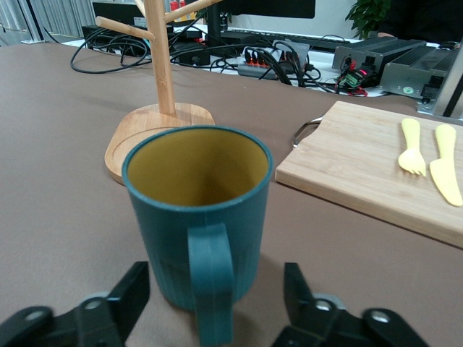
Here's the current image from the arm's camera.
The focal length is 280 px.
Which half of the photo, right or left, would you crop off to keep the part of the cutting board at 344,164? left
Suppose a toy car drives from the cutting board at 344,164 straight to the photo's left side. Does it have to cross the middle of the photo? yes
